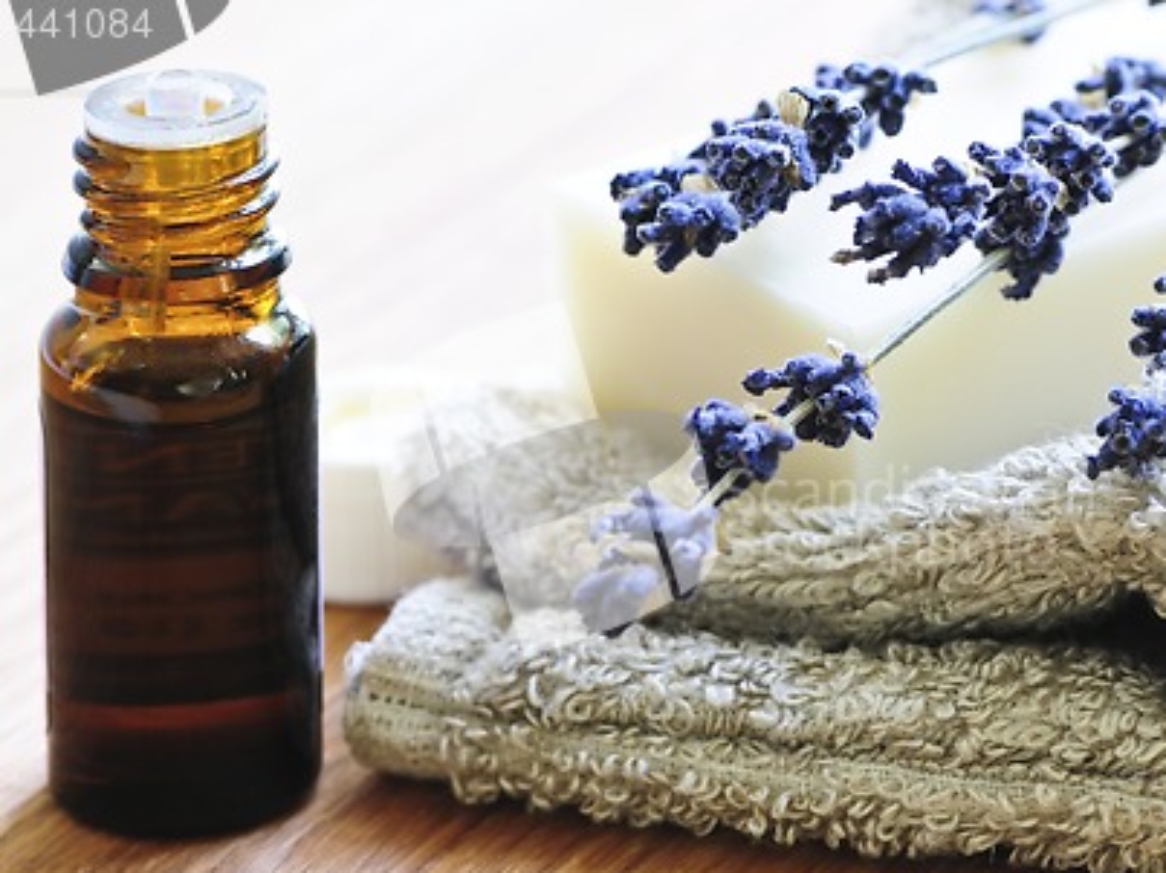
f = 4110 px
Need to know how long the dried lavender flower near (759, 160) is before moving on. Reply in plain English.

About 3.0 centimeters, I think.

Need to know how long the essential oil bottle near (180, 478) is before moving on. Reply in plain English.

About 6.4 centimeters, I think.

How far are the dried lavender flower near (759, 160) and the essential oil bottle near (180, 478) from each other? Reply in plain English.

They're about 5.6 centimeters apart.

In the real world, how wide is the essential oil bottle near (180, 478)? Reply in plain English.

I'd estimate 2.3 centimeters.

Checking: how far is the essential oil bottle near (180, 478) from my camera right now? Reply in plain English.

Estimated at 34.6 centimeters.

From where this photo was taken, how far away is the dried lavender flower near (759, 160)? Reply in plain English.

Roughly 35.2 centimeters.

